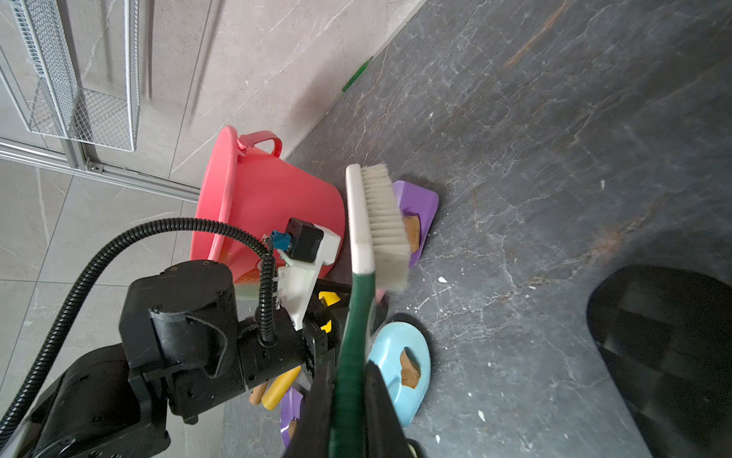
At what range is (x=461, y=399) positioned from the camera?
220 millimetres

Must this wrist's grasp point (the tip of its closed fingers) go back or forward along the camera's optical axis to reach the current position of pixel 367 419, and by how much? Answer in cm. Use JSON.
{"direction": "back", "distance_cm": 2.5}

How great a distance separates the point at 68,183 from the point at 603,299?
1.05 metres

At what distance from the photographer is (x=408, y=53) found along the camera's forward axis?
351 mm

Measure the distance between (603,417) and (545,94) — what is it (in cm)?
21.6

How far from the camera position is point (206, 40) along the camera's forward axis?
16.36 inches

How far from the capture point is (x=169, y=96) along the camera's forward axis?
512 mm

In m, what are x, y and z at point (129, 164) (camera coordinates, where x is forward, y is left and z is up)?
(0.720, 0.627, 0.170)

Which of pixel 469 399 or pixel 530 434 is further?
pixel 469 399

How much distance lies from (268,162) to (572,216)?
304mm

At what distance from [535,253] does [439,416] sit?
158mm

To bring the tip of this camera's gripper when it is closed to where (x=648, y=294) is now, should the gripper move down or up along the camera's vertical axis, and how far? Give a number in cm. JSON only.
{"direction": "up", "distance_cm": 2.0}

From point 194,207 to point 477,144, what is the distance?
0.87m

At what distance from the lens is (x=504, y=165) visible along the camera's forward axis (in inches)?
8.89

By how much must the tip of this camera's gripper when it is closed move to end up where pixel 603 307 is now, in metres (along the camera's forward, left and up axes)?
(0.046, -0.138, 0.011)

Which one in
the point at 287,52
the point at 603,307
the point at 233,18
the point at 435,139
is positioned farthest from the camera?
the point at 287,52

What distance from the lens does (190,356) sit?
174mm

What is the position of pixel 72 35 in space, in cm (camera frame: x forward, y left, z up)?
(39.3, 43.0, 27.8)

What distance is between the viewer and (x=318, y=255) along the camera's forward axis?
23.7cm

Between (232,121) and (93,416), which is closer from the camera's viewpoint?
(93,416)

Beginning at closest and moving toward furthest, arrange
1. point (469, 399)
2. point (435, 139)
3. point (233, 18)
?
point (469, 399), point (435, 139), point (233, 18)

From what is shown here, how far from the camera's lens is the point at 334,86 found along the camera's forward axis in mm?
495

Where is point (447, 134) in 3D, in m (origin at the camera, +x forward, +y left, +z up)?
(0.279, -0.103, 0.096)

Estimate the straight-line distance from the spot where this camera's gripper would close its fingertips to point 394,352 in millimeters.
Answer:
204

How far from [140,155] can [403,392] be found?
0.82 m

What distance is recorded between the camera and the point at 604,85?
0.18m

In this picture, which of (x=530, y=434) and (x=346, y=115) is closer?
(x=530, y=434)
